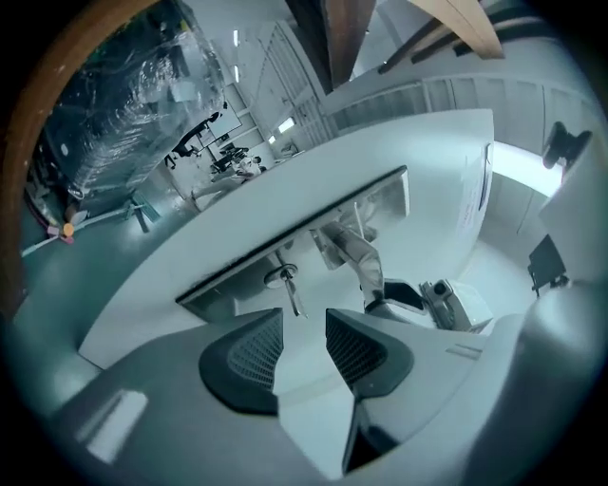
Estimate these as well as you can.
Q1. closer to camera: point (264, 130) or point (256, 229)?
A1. Point (256, 229)

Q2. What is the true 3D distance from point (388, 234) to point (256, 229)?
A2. 18.0 cm

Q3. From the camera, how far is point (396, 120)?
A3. 12.1 cm

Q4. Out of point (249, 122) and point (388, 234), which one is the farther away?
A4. Point (249, 122)

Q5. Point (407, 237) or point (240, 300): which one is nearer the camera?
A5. Point (240, 300)

